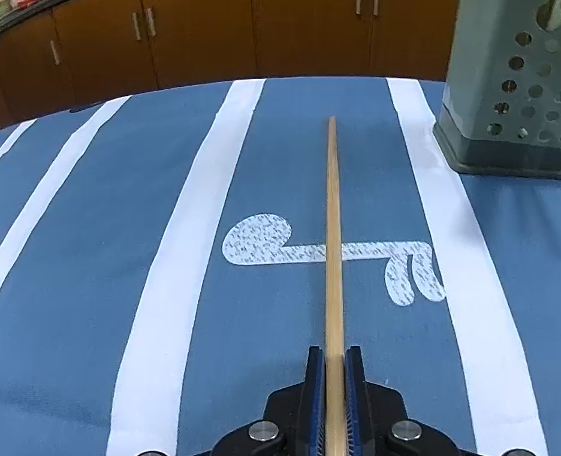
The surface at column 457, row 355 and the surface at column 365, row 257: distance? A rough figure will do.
59 millimeters.
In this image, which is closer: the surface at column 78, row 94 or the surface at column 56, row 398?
The surface at column 56, row 398.
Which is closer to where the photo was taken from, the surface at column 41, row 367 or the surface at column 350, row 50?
The surface at column 41, row 367.
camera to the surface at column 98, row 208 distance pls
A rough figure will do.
205 millimeters.
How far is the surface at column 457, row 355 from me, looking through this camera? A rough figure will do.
121 millimeters.
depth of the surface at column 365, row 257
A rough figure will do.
160 millimeters.
